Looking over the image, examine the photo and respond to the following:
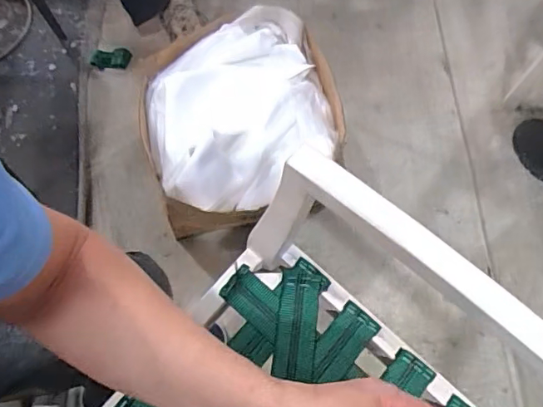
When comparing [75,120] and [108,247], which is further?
[75,120]

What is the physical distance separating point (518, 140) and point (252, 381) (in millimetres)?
1014

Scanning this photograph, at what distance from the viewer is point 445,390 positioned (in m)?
0.57

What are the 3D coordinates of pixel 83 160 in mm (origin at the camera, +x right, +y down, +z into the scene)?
(-431, -98, 1144)

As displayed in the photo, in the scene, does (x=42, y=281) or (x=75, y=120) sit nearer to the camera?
(x=42, y=281)

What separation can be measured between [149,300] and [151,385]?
0.07 metres

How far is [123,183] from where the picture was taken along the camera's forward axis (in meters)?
1.12

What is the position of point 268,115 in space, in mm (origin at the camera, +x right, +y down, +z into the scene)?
(-6, -156, 889)

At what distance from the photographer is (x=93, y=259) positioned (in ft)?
1.35

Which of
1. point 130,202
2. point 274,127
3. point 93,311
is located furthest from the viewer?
point 130,202

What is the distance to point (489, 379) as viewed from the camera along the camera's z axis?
996 millimetres

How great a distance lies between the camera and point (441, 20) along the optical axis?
129.1cm

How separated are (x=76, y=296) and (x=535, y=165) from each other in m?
1.06

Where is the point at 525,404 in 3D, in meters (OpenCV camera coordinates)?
(0.480, 0.380, 0.969)

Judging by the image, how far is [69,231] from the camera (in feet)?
1.37

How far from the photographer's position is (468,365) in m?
1.01

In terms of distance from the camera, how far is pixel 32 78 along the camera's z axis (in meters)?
1.22

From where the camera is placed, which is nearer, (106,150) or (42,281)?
(42,281)

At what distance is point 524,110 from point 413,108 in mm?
245

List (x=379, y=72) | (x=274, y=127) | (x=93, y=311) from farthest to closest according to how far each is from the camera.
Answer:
1. (x=379, y=72)
2. (x=274, y=127)
3. (x=93, y=311)

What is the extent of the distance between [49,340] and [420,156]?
0.99 m

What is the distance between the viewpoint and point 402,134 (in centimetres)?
122.3

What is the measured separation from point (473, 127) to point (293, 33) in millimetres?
504
